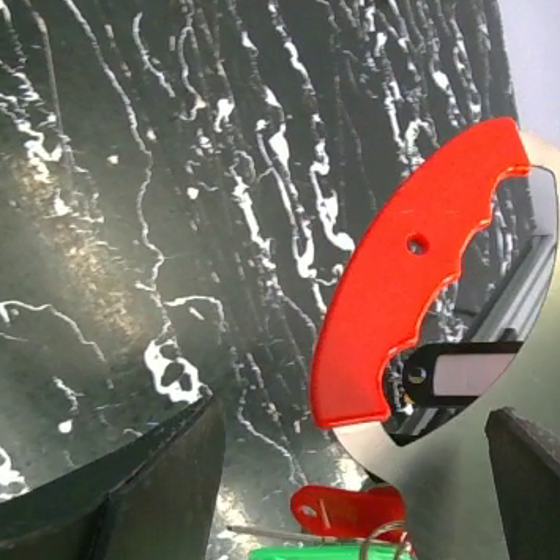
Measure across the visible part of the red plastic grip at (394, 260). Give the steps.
Actual size ≈ 2.7 cm
Opposite edges: (360, 241), (442, 288)
Apparent size = √((442 - 360)² + (288 - 241)²) = 95 px
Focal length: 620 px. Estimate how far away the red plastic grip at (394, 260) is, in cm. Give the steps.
Depth = focal length × actual size / apparent size = 620 × 2.7 / 95 = 17.6 cm
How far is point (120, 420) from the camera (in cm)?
29.9
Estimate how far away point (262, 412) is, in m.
0.38
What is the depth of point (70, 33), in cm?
27.0
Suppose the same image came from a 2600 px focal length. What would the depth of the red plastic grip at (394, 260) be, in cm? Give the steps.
Depth = focal length × actual size / apparent size = 2600 × 2.7 / 95 = 73.9 cm
